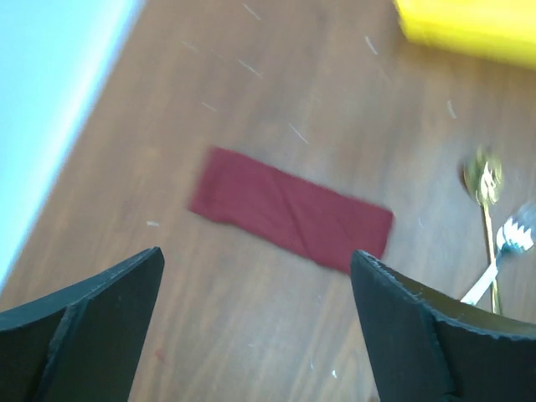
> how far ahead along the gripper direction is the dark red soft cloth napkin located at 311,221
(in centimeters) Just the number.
17.0
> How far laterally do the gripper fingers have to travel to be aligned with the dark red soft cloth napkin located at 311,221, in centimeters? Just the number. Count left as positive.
-5.7
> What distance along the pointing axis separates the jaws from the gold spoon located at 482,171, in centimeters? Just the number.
20.5
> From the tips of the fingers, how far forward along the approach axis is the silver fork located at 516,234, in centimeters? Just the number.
13.5
